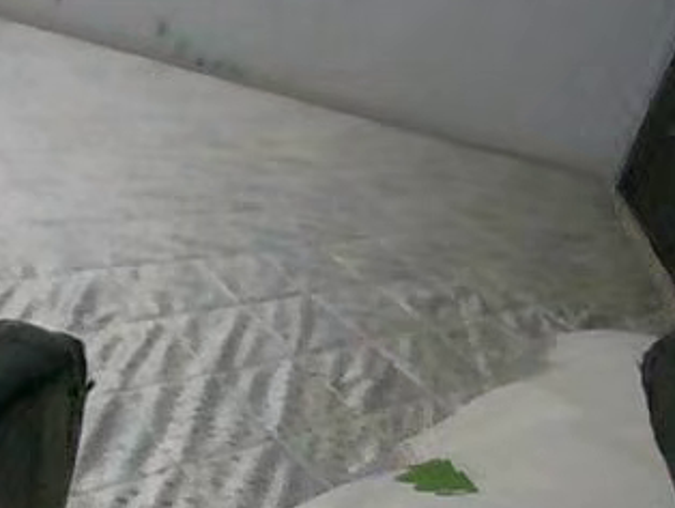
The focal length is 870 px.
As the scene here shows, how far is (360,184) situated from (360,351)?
42.9cm

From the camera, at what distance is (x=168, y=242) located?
3.161ft

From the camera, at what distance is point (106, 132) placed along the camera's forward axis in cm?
118.6

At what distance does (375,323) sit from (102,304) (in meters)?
0.28

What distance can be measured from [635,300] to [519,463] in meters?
0.67

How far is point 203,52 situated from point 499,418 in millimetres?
1080

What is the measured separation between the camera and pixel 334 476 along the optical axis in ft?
2.29

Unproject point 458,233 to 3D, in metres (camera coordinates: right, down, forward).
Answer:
(0.161, -0.026, 1.192)

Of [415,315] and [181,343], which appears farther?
[415,315]

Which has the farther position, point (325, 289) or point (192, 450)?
point (325, 289)

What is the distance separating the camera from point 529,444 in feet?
1.81

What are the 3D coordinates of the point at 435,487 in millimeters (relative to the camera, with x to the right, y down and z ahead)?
(57, 136, 511)

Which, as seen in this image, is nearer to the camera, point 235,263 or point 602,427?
point 602,427

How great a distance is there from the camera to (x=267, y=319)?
877 millimetres

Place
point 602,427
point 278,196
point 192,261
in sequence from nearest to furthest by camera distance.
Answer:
point 602,427 < point 192,261 < point 278,196

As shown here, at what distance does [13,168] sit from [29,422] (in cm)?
100.9

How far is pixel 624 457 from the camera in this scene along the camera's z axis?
1.772 ft

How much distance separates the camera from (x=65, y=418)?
0.307 feet

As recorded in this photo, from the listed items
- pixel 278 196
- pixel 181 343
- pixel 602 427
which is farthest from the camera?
pixel 278 196

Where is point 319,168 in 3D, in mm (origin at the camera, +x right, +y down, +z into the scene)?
(-27, -119, 1263)

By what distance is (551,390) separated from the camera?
2.050ft

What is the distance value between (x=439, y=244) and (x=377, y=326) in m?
0.25

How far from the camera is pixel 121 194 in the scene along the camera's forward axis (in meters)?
1.03
